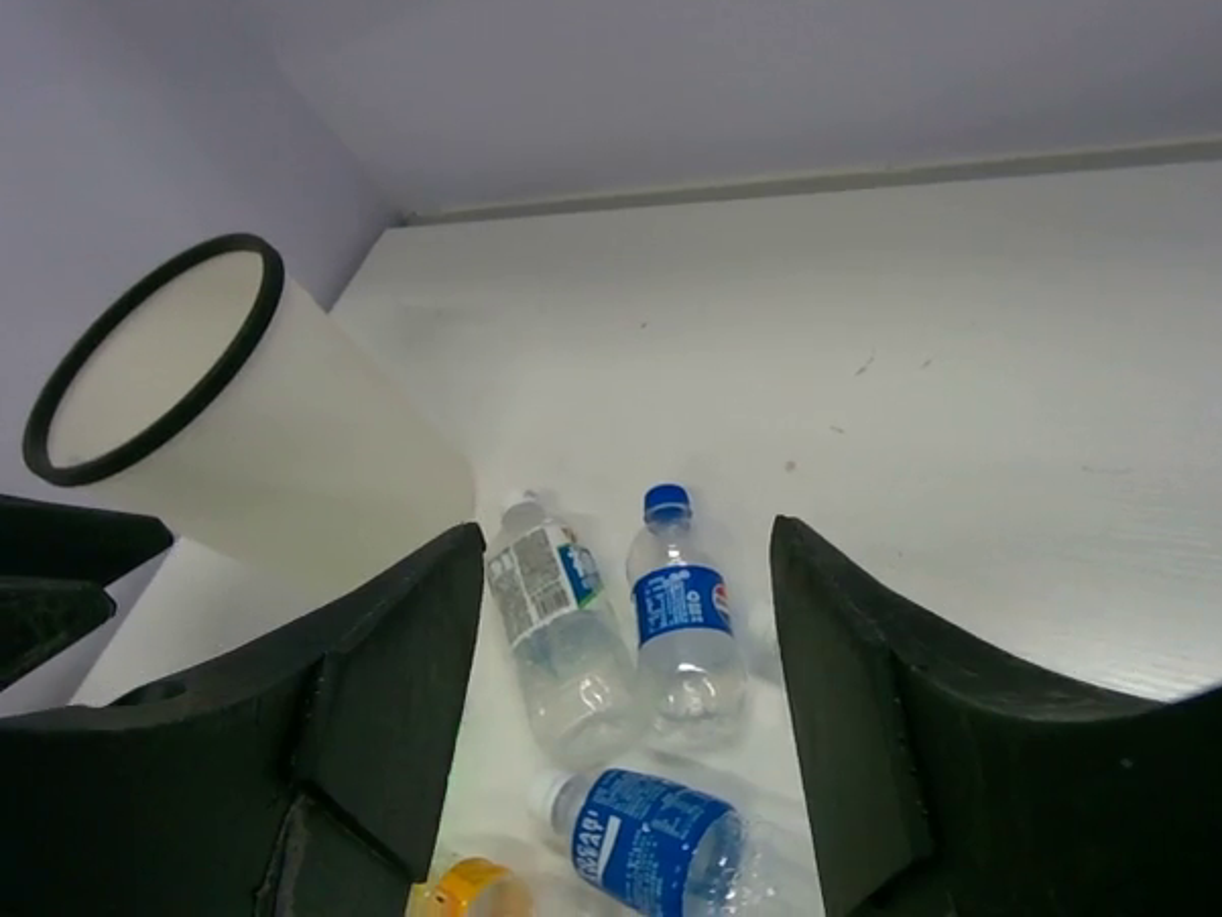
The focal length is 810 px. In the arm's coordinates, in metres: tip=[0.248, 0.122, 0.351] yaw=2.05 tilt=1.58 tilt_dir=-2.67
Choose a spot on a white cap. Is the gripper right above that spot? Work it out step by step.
White cap: at (543, 789)
Spot straight below the gripper: (929, 887)
Error right in the picture ≈ -0.189 m
Error up in the picture ≈ 0.057 m
Picture right, in the arm's axes = (cos(yaw), sin(yaw)) = (cos(2.05), sin(2.05)) = (-0.461, 0.887)
Picture up, in the arm's axes = (-sin(yaw), cos(yaw)) = (-0.887, -0.461)
Move = error right × picture right + error up × picture up = -0.189 × (-0.461, 0.887) + 0.057 × (-0.887, -0.461) = (0.037, -0.194) m
Goal = tip + move = (0.248, 0.122) + (0.037, -0.194) = (0.285, -0.072) m
Length of the move = √(0.037² + (-0.194)²) = 0.197 m
Lined up (within 0.02 m)? 0.197 ≥ 0.02, so no
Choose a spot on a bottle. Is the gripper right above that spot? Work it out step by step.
Bottle: at (688, 657)
Spot straight below the gripper: (929, 887)
Error right in the picture ≈ -0.097 m
Error up in the picture ≈ 0.112 m
Picture right, in the arm's axes = (cos(yaw), sin(yaw)) = (cos(2.05), sin(2.05)) = (-0.461, 0.887)
Picture up, in the arm's axes = (-sin(yaw), cos(yaw)) = (-0.887, -0.461)
Move = error right × picture right + error up × picture up = -0.097 × (-0.461, 0.887) + 0.112 × (-0.887, -0.461) = (-0.055, -0.138) m
Goal = tip + move = (0.248, 0.122) + (-0.055, -0.138) = (0.193, -0.016) m
Length of the move = √((-0.055)² + (-0.138)²) = 0.149 m
Lined up (within 0.02 m)? 0.149 ≥ 0.02, so no
